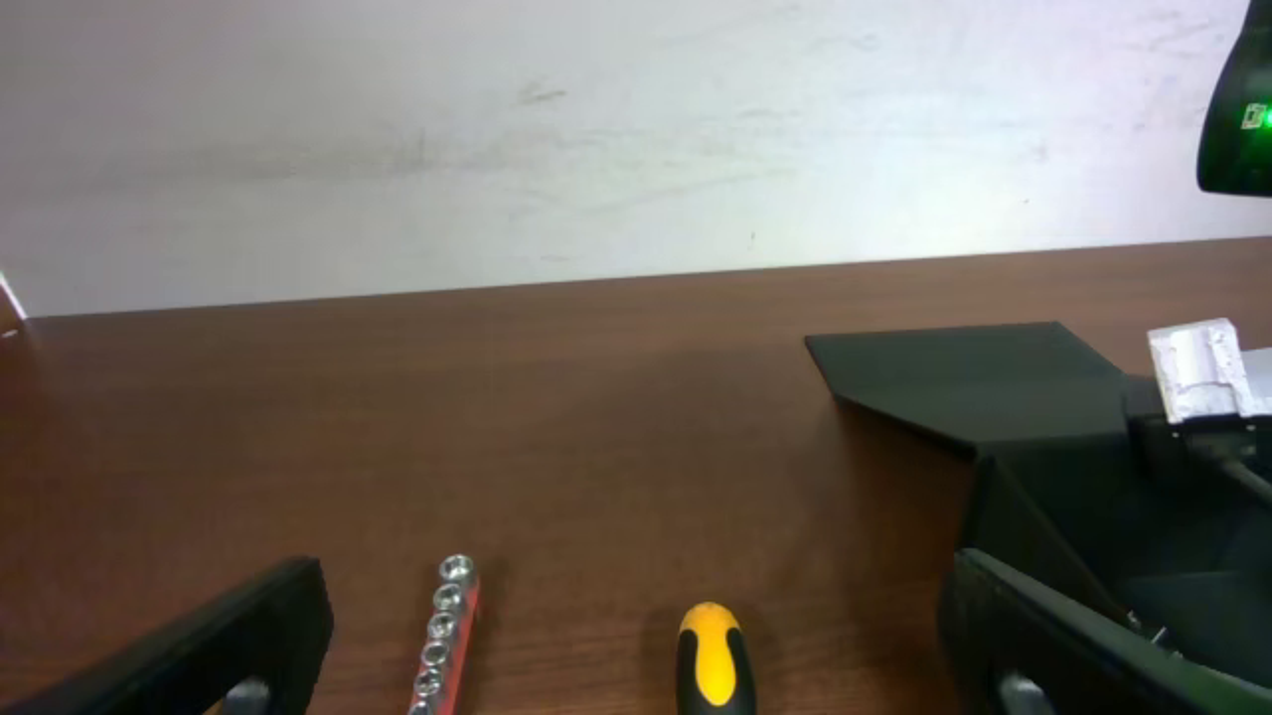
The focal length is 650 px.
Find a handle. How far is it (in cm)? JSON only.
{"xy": [712, 666], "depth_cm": 23.3}
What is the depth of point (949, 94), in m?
0.552
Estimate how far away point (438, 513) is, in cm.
35.1
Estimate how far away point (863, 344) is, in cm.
48.7
